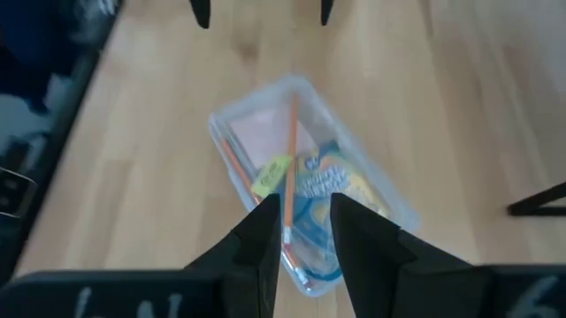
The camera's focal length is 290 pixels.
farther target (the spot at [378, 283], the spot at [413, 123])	the spot at [413, 123]
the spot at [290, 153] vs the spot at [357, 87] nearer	the spot at [290, 153]
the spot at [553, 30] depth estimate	39.5 centimetres
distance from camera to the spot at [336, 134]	34.2 centimetres
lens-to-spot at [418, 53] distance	39.0 centimetres
